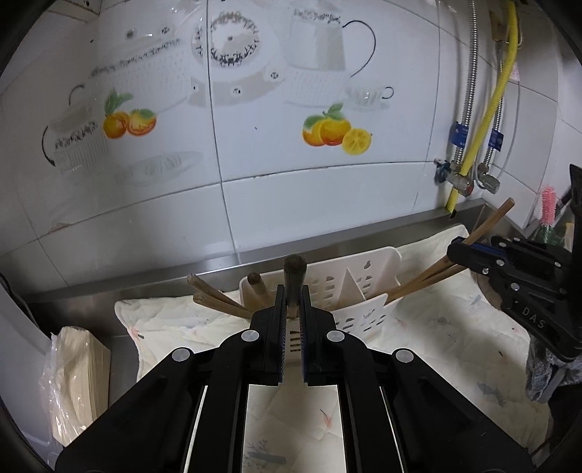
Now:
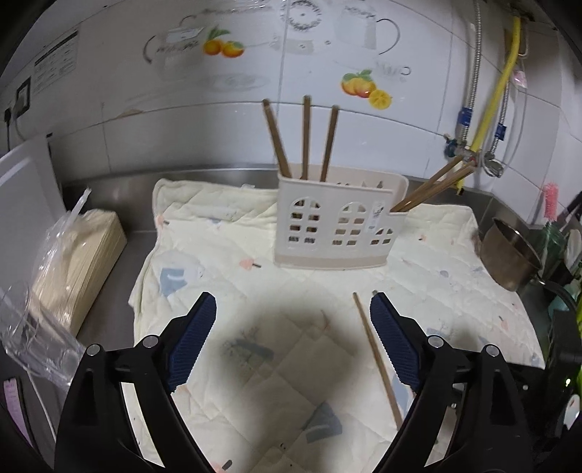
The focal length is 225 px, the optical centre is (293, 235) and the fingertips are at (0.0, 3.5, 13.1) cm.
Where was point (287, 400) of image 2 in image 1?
out of view
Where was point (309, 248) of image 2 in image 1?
[295, 355]
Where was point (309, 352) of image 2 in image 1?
[316, 451]
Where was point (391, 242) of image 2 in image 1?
[385, 320]
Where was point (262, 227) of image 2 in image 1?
[240, 323]
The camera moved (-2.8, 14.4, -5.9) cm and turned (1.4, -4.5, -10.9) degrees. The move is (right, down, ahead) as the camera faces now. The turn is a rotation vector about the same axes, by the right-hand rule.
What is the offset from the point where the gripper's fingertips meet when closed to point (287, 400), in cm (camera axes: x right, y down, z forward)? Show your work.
Match in image 1: out of view, so can't triangulate
Estimated depth ≈ 18.3 cm
Right of the camera ≈ -0.6 cm
Down from the camera ≈ 16.9 cm
From the fingertips = (right, down, depth) − fingertips = (-0.6, 16.9, 18.3) − (0.0, 3.5, 13.1) = (-0.6, 13.4, 5.2) cm
Between the fingers? no
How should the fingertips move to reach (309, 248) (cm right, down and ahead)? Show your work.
Match in image 1: (295, 355)
Lens distortion: too large to triangulate
Estimated depth ≈ 32.0 cm
Right of the camera = (x − centre x) × depth ÷ focal length = (309 − 293) × 32.0 ÷ 225 = 2.3 cm
Down from the camera = (y − centre y) × depth ÷ focal length = (248 − 235) × 32.0 ÷ 225 = 1.8 cm
From the fingertips = (right, down, depth) − fingertips = (2.3, 1.8, 32.0) − (0.0, 3.5, 13.1) = (2.3, -1.7, 18.9) cm
Between the fingers? no
